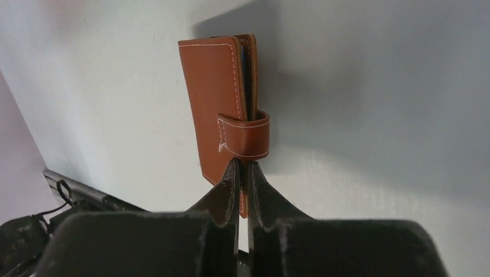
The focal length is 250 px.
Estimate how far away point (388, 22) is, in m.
0.11
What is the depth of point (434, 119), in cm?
11.1
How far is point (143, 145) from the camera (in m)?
0.28
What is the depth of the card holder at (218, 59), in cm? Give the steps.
Physical span ≈ 6.5 cm
Edge pixels: (216, 37), (237, 157)
Span in the image = √((237 - 216)² + (157 - 37)²) = 122 px
Distance = focal length × physical span / span in the image = 250 × 6.5 / 122 = 13.3 cm
